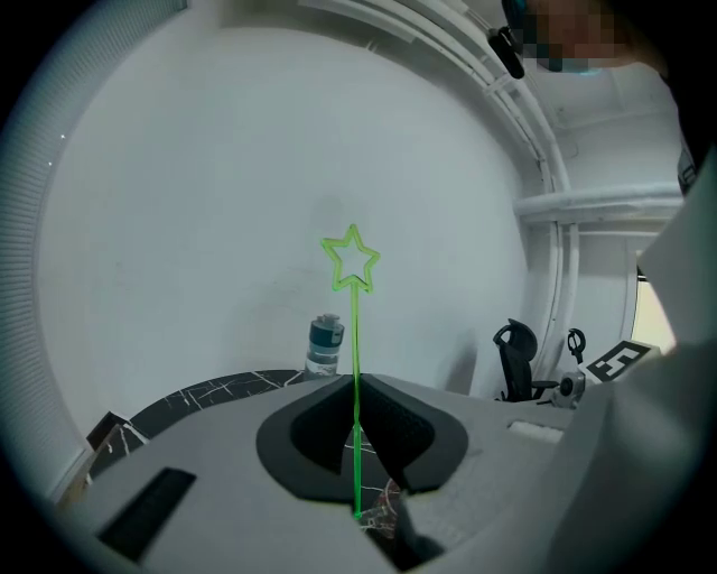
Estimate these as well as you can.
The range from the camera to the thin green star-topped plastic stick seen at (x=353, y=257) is 0.650 m.
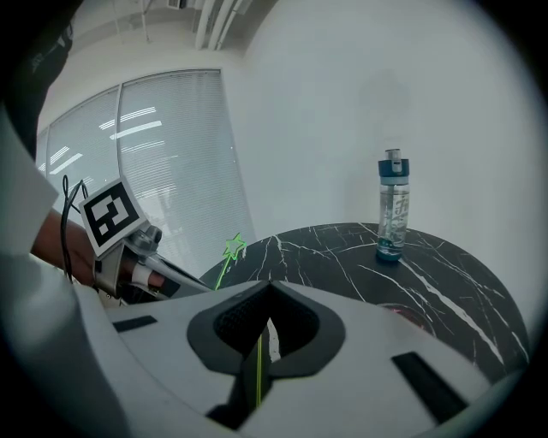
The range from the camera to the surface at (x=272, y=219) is 1.151 m.
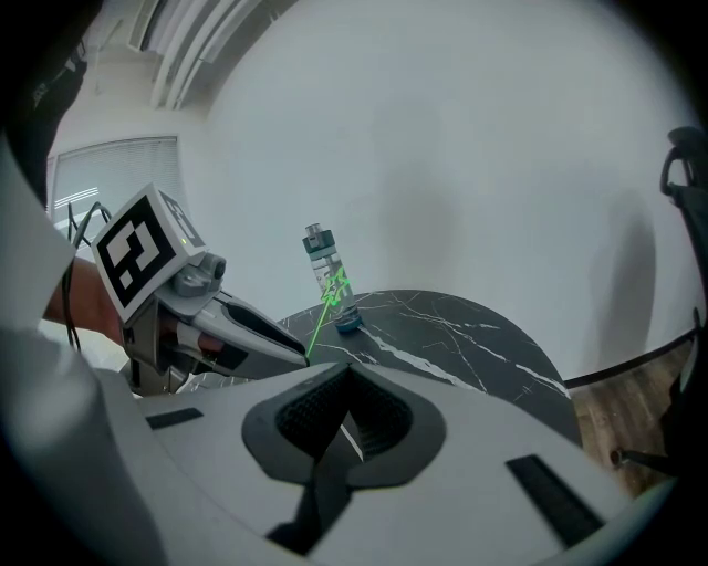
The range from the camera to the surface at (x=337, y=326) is 0.407 m.
